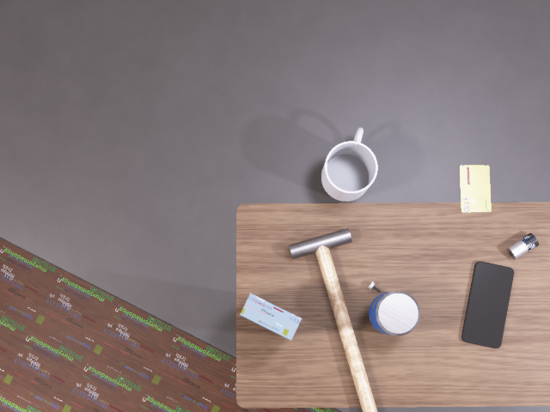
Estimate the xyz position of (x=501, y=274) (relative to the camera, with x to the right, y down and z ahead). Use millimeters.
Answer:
(403, 122, 1523)

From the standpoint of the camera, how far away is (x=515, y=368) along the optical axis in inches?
59.49

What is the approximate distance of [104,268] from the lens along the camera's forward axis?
1530 millimetres

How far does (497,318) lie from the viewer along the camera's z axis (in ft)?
4.966

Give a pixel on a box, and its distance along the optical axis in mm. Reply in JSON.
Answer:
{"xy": [271, 317], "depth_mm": 1348}

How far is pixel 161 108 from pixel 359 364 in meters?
0.582

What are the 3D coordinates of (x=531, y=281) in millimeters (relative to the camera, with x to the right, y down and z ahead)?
(458, 134, 1530)

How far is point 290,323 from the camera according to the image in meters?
1.347

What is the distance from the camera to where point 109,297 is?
7.386 ft

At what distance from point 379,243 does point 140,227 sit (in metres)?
0.430

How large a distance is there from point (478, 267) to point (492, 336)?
123 mm

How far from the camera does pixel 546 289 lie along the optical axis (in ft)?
5.016

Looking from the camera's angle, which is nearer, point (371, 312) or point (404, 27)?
point (371, 312)

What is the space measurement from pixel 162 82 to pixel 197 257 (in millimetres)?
327

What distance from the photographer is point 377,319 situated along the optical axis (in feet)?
4.638

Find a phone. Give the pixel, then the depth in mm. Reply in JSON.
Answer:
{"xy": [487, 305], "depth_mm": 1517}

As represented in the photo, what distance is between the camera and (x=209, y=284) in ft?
5.010

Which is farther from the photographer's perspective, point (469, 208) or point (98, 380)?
point (98, 380)
